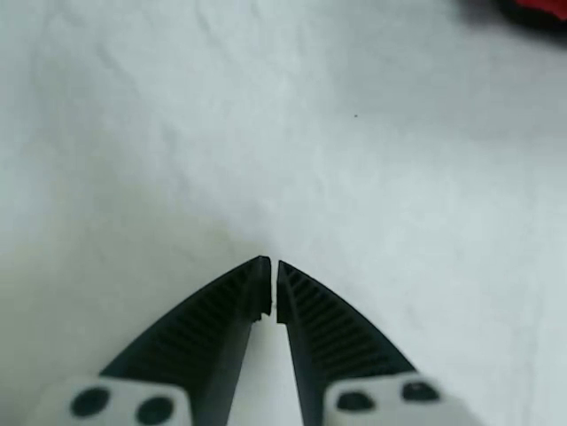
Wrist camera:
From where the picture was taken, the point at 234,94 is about 14.5 centimeters away.
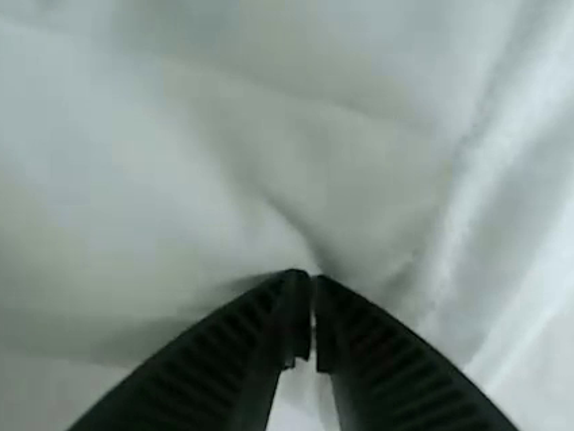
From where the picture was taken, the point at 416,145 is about 12.0 centimeters away.
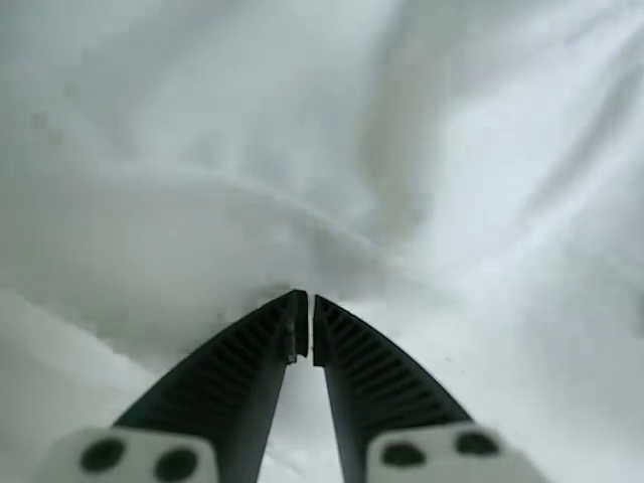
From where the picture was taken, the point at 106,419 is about 15.2 centimeters away.
